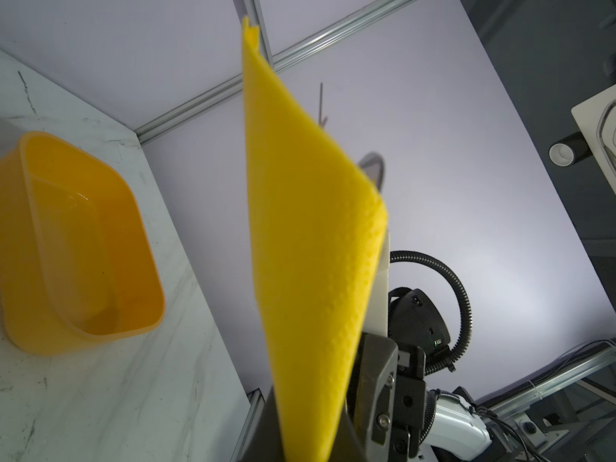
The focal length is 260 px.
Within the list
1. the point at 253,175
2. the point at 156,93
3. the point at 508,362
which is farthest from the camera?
the point at 508,362

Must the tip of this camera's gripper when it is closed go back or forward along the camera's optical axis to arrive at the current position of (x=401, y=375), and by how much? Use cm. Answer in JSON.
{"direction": "forward", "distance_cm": 9.5}

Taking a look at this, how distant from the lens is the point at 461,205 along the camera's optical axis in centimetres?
70.3

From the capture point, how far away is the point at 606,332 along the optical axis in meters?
0.685

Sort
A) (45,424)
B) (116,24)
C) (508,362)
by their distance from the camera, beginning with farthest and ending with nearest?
(508,362) → (116,24) → (45,424)

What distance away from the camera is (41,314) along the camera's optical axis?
233 mm

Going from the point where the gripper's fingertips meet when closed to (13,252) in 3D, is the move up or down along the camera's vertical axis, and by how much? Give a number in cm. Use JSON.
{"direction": "up", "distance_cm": 3.0}

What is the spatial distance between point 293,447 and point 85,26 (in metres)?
0.640

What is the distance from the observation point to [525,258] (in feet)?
2.275

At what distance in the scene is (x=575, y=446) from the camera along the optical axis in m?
0.537

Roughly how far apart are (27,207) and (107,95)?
1.440 feet

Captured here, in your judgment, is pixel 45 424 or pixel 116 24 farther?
pixel 116 24

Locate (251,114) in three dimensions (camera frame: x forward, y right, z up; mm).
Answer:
(66, -14, 28)

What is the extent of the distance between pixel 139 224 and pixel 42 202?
4.39 inches

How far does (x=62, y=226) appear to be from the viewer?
348mm

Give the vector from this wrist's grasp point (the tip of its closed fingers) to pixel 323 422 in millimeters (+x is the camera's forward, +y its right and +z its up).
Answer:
(-37, 5, 11)

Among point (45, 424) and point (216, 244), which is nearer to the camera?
point (45, 424)

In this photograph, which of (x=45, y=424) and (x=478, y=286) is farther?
(x=478, y=286)

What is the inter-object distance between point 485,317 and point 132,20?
0.995 meters

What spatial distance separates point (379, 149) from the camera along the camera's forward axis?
714mm

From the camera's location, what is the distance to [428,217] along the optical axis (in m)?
0.706

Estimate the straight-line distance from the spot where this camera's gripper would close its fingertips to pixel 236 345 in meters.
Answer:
0.687

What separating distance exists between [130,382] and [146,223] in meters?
0.298

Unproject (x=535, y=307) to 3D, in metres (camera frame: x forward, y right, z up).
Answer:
(0.691, 0.599, -0.189)

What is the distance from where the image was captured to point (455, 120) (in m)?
0.707

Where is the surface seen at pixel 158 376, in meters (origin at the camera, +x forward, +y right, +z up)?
(0.398, -0.229, -0.207)

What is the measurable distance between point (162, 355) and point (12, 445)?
0.682 ft
